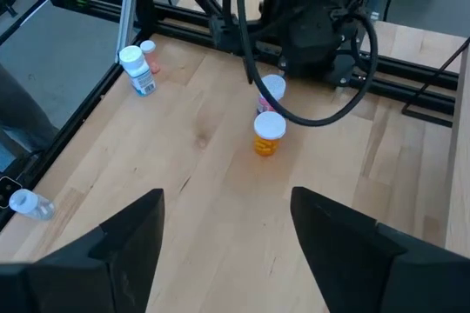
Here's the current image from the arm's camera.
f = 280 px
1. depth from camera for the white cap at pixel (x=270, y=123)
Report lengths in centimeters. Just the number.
40.5
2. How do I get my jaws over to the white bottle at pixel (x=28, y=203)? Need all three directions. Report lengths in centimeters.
left by 25.7, down by 14.6, forward by 24.2
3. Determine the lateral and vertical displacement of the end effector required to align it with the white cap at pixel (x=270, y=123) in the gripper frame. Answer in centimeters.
right by 8.4, down by 4.5
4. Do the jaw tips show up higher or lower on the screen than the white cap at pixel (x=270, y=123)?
lower
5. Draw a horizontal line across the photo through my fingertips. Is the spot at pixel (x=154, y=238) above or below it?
below
